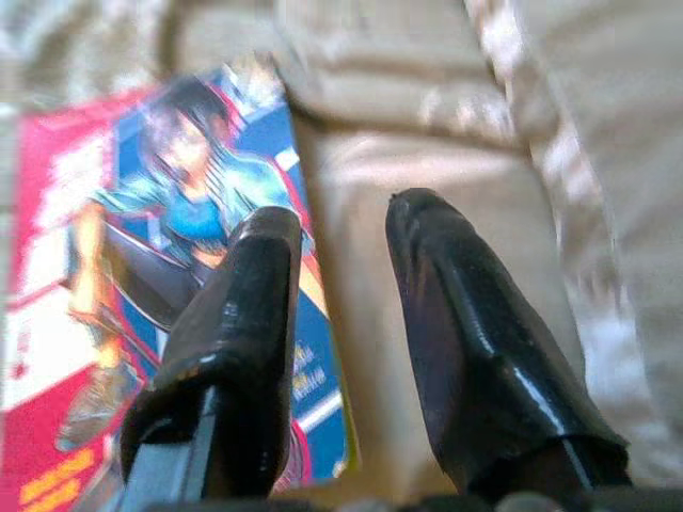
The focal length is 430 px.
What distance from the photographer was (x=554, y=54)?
178mm

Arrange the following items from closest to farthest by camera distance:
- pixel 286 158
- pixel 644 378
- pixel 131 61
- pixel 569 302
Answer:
pixel 644 378 → pixel 569 302 → pixel 286 158 → pixel 131 61

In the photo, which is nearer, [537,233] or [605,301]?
[605,301]

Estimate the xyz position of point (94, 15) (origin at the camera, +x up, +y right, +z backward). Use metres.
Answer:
(0.147, -0.151, -0.264)

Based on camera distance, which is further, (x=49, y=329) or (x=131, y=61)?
(x=131, y=61)

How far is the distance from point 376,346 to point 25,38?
0.917ft

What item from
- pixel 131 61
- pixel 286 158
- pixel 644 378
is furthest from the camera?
pixel 131 61

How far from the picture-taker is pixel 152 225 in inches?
8.16

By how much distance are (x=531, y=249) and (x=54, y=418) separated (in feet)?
0.725

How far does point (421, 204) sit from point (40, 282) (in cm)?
19.7

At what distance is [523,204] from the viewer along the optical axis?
7.91 inches

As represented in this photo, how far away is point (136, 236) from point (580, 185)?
0.653 ft

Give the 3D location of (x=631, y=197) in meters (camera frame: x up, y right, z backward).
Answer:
(0.019, 0.104, -0.147)

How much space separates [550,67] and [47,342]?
0.829 feet

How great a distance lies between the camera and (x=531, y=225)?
0.644 feet

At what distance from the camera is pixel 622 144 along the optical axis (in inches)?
5.95

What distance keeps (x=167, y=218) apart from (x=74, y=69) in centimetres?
12.3

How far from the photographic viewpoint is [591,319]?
6.51 inches

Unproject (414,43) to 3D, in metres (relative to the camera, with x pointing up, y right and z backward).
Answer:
(0.121, 0.045, -0.245)

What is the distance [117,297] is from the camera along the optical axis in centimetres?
19.5

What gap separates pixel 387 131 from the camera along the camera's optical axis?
0.739ft

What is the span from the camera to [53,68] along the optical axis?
0.251 metres

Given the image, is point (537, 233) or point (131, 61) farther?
point (131, 61)
